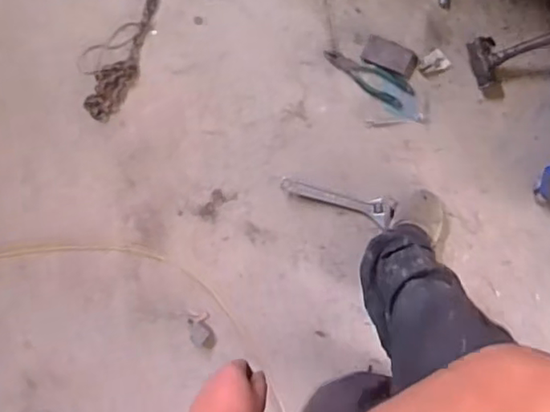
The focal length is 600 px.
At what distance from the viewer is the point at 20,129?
158.4cm

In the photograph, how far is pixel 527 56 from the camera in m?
1.331

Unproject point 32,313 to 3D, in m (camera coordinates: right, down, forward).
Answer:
(-0.612, 0.271, 1.529)

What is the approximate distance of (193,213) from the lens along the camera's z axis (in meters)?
1.465

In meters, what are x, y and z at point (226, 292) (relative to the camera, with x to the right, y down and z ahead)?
(-0.117, 0.213, 1.469)

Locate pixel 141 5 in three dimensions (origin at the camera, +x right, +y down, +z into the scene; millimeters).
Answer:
(-317, -480, 1438)

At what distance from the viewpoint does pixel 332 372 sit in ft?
4.721

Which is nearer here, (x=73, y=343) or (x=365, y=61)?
(x=365, y=61)

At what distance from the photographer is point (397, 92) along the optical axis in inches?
53.52

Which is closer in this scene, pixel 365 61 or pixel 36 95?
pixel 365 61

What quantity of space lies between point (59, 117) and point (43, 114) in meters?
0.079

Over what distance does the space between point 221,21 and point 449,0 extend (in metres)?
0.520

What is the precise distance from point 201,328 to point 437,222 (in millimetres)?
623

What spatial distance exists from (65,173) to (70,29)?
354 millimetres

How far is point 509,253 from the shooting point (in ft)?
4.442

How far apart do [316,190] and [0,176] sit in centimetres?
84.8

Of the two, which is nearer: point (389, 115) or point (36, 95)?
point (389, 115)

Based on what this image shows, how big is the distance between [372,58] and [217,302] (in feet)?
2.251

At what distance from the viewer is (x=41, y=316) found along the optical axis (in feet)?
5.017

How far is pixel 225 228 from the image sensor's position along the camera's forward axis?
4.805 ft

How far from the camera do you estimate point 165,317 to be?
1.488m
